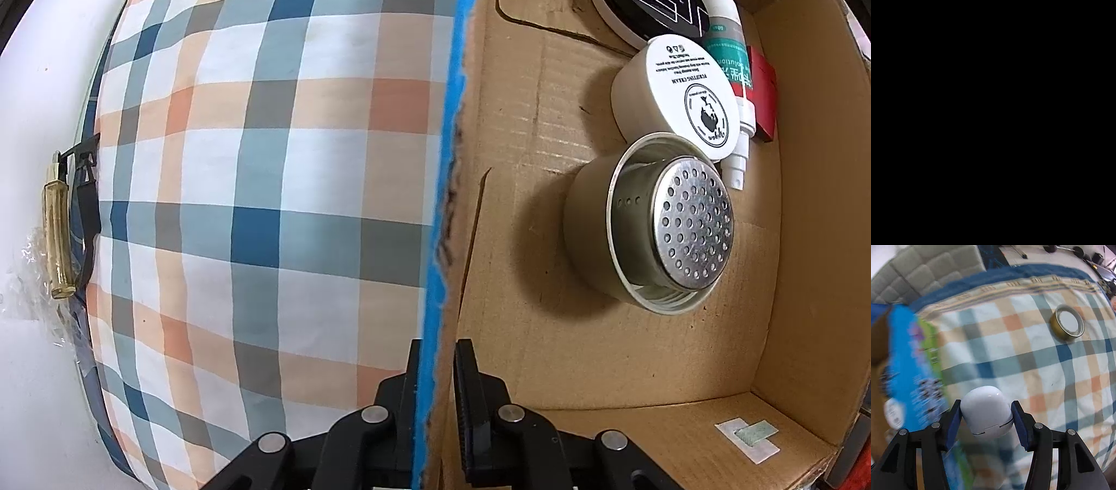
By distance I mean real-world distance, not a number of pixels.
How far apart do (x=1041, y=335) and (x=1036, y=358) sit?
0.04 metres

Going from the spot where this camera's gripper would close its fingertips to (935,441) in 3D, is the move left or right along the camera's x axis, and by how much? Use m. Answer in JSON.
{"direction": "left", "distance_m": 0.029}

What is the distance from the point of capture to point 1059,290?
0.18 meters

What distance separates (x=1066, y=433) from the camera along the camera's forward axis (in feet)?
0.20

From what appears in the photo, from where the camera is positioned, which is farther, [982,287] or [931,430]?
[982,287]

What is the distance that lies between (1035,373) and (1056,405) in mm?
72

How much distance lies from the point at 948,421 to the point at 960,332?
166 millimetres

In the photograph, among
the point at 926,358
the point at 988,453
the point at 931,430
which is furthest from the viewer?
the point at 988,453

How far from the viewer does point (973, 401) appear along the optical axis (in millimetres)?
107

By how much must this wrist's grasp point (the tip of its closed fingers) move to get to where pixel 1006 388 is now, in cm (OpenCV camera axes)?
(2.8, -0.7, 6.3)

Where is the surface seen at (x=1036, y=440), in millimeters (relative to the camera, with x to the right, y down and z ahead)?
(29, 48, 63)

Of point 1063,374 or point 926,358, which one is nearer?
point 926,358

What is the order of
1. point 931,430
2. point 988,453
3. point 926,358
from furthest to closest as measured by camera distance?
point 988,453
point 926,358
point 931,430

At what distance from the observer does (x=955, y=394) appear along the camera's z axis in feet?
0.65

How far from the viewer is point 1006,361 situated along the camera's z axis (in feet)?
0.64

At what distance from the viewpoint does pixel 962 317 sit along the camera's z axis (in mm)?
205

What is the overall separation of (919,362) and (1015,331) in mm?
162

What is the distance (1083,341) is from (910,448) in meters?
0.29

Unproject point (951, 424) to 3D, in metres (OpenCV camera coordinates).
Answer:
(-0.031, 0.043, 0.076)

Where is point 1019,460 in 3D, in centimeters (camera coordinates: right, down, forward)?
(5.4, 18.1, 17.1)

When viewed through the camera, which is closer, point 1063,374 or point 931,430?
point 931,430

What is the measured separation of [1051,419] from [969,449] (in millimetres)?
169

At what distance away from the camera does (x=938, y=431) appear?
65 millimetres

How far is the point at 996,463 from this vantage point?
0.578 ft

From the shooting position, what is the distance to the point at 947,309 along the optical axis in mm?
207

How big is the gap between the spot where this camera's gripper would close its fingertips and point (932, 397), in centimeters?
8.4

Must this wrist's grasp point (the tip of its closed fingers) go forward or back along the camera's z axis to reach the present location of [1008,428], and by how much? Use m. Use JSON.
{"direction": "back", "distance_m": 0.021}
